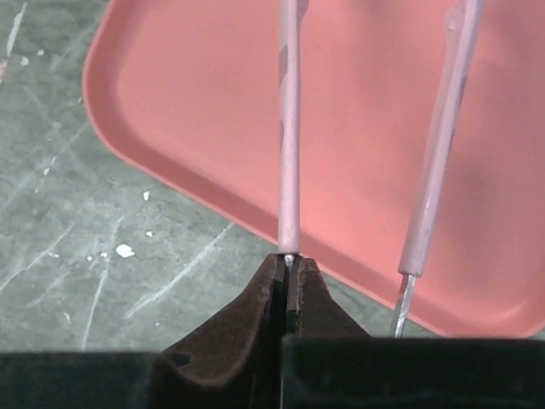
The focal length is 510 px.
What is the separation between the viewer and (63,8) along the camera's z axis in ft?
0.75

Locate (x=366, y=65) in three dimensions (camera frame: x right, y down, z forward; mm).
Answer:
(39, -57, 206)

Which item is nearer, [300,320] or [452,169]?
[300,320]

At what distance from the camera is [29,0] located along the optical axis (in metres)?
0.23

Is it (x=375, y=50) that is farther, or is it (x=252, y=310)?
(x=375, y=50)

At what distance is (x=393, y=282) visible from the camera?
0.713 ft

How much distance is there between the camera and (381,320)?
0.22 m

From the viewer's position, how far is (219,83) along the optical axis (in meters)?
0.22

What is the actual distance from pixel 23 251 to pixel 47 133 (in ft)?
0.19

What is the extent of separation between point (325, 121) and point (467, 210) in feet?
0.23

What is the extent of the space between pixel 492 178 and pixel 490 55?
0.05 metres

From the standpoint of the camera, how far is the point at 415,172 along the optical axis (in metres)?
0.21

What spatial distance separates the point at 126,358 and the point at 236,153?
0.625ft

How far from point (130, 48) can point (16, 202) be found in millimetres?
93

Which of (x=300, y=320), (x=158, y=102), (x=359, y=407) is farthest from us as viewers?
(x=158, y=102)

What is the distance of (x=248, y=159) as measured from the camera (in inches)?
8.73

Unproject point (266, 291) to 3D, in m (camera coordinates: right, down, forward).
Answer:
(-0.001, 0.019, 0.111)

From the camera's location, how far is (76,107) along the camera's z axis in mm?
235

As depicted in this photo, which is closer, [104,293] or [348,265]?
[348,265]

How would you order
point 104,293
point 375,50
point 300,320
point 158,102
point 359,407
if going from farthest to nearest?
point 104,293 > point 158,102 > point 375,50 > point 300,320 > point 359,407

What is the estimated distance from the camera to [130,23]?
22.0 cm

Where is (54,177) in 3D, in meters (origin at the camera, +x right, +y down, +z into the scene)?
(-0.101, -0.013, 0.243)

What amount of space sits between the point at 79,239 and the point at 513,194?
7.74 inches
